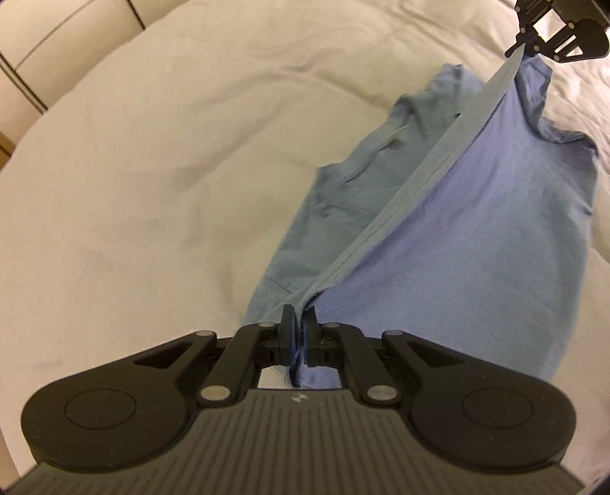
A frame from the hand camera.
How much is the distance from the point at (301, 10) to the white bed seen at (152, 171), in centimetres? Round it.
Around 44 centimeters
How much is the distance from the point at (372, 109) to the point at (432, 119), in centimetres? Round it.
Around 7 centimeters
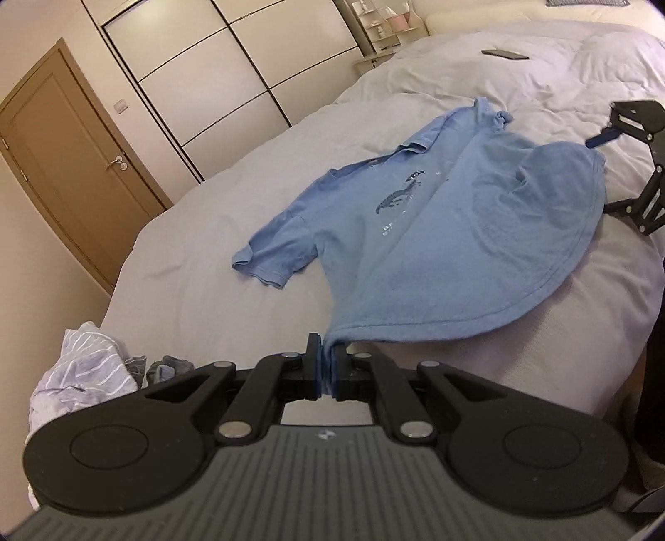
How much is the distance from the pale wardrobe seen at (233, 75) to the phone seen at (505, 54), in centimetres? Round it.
Around 184 centimeters
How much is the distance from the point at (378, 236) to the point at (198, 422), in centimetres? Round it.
Around 36 centimeters
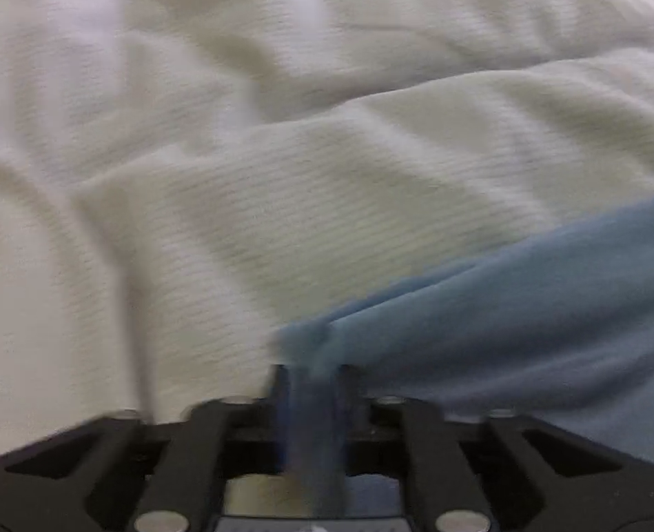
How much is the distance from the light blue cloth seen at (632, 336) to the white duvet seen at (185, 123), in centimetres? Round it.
Around 19 centimeters
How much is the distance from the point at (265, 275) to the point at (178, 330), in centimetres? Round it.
Around 4 centimeters
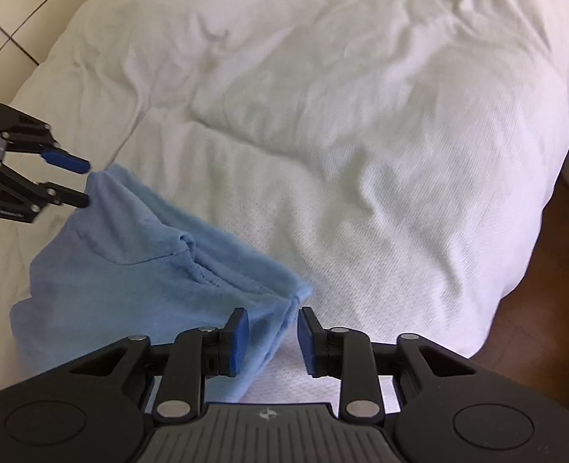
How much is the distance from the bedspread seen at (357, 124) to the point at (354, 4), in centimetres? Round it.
Around 21 centimeters
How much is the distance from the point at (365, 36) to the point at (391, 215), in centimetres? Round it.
Around 20 centimeters
